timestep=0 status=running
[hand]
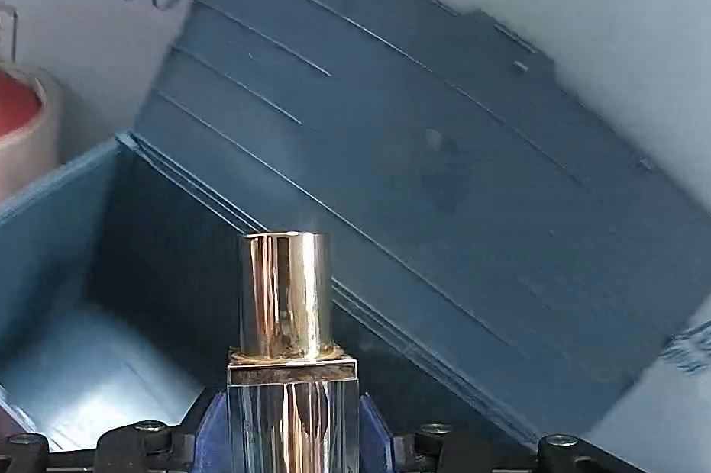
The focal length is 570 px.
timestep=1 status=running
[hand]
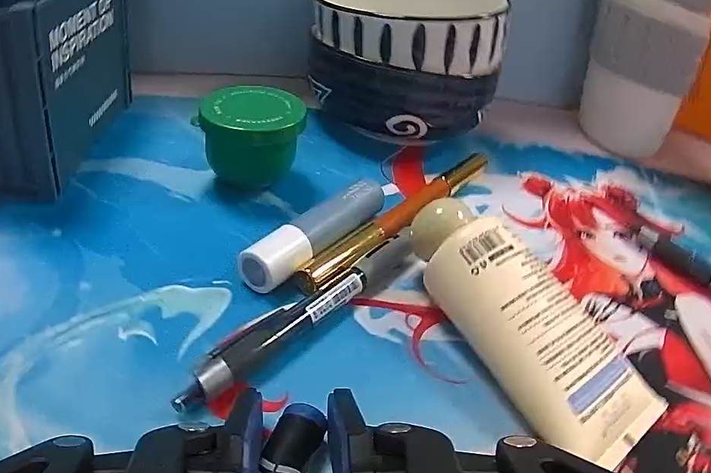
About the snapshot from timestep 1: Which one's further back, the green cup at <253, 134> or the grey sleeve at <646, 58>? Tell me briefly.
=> The grey sleeve, I'd say.
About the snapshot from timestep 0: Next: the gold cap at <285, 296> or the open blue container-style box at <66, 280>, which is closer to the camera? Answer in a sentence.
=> The gold cap is nearer.
